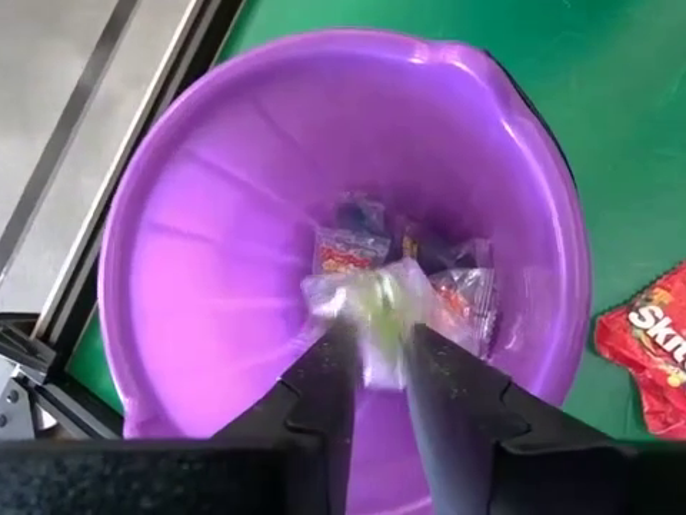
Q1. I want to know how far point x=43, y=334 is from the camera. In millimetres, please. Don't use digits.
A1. three hundred thirty-two millimetres

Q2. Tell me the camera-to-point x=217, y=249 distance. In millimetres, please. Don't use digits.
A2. two hundred nineteen millimetres

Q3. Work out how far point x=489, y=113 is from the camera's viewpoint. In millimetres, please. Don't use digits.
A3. one hundred thirty-nine millimetres

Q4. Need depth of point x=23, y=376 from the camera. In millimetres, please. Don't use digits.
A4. three hundred twenty-three millimetres

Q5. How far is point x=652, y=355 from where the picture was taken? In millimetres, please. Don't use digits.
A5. two hundred twenty-two millimetres

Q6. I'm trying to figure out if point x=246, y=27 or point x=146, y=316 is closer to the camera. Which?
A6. point x=146, y=316

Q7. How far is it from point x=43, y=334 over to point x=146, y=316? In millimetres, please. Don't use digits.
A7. two hundred ten millimetres

